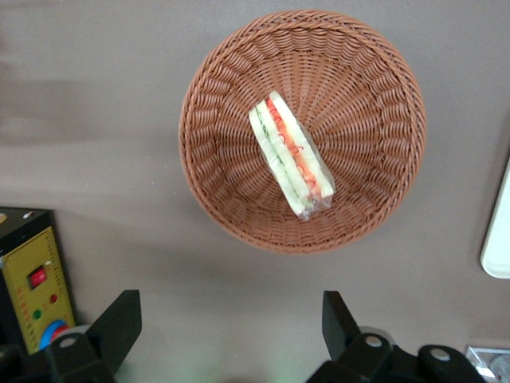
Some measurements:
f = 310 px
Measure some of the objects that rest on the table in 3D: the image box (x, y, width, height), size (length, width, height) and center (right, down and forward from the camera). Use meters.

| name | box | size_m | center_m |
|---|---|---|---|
| clear plastic object | [249, 91, 86, 129] | [0.119, 0.053, 0.129] | [0.040, -0.051, 0.362] |

